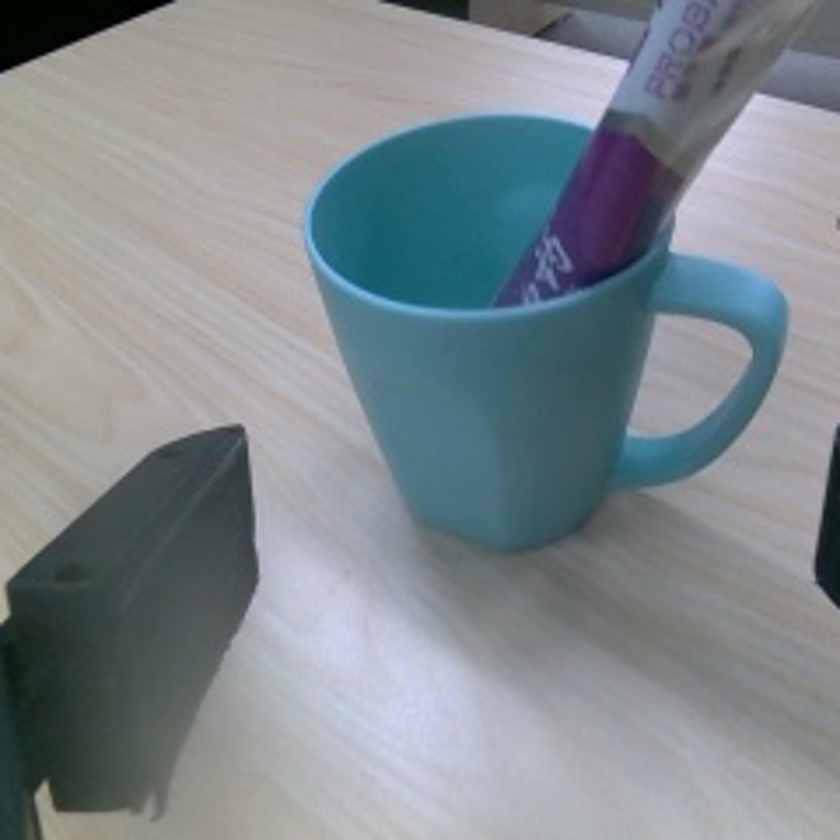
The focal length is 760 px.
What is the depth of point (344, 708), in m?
0.202
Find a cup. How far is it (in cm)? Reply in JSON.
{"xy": [495, 390], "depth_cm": 17.0}
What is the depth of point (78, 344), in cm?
31.4
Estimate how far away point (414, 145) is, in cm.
20.9
